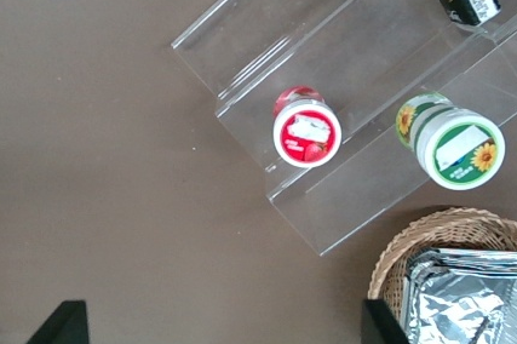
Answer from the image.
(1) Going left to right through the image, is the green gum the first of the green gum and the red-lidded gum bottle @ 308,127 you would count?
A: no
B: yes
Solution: A
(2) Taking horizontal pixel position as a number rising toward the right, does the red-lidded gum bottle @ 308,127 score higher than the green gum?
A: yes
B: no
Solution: B
